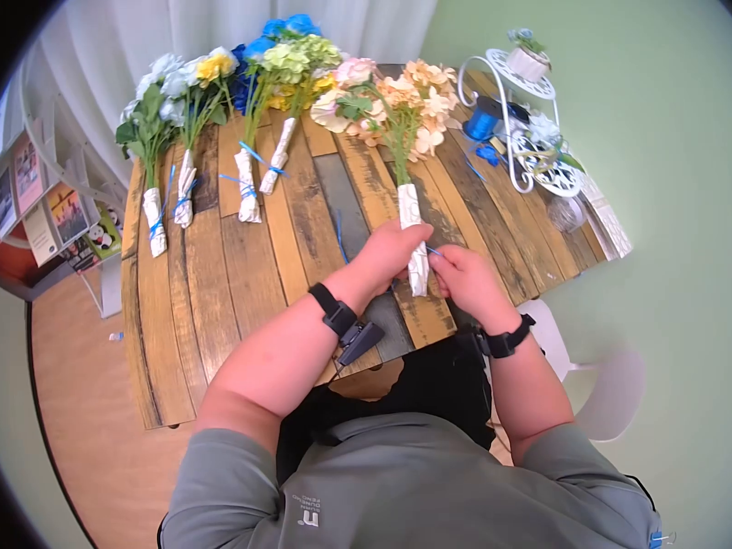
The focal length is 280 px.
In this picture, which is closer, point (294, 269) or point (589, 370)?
point (294, 269)

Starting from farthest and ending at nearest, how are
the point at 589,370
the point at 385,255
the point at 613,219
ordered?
the point at 589,370, the point at 613,219, the point at 385,255

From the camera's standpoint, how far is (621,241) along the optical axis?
51.4 centimetres

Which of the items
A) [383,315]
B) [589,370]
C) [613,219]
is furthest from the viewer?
[589,370]

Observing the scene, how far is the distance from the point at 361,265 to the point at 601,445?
2.120 ft

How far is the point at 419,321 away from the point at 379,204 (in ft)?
0.737

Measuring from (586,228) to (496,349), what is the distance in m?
0.515

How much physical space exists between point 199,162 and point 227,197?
0.458 feet

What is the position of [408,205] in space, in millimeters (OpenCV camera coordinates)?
(60, -99, 393)

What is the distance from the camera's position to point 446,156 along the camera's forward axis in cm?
57.6

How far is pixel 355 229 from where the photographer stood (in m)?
0.485

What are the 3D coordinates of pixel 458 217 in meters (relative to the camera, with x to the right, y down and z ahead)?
(0.179, -0.113, 0.523)

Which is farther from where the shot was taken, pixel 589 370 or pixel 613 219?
pixel 589 370

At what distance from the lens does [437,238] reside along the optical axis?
0.502 meters

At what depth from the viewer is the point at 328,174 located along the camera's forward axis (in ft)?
1.716

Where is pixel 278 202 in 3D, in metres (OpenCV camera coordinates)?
(-0.161, -0.130, 0.487)

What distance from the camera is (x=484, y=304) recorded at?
13.57 inches

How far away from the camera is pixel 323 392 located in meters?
0.578

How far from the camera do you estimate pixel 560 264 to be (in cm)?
51.9

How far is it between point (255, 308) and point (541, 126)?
73.4cm

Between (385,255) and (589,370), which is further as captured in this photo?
(589,370)

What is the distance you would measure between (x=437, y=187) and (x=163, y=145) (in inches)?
25.84

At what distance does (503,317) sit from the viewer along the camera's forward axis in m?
0.334
